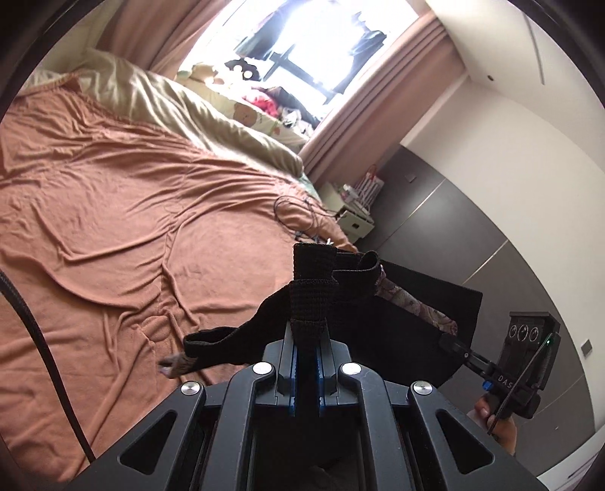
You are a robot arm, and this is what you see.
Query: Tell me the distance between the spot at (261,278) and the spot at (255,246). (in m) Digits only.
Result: 0.13
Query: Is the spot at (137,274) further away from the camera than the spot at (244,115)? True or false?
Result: false
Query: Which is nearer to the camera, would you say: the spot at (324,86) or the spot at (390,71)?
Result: spot at (390,71)
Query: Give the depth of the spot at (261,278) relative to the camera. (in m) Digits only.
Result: 0.60
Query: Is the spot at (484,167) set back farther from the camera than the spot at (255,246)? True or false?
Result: true
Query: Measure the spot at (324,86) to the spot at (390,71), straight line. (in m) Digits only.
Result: 0.72
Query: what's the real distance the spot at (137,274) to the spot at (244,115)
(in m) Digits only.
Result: 1.46
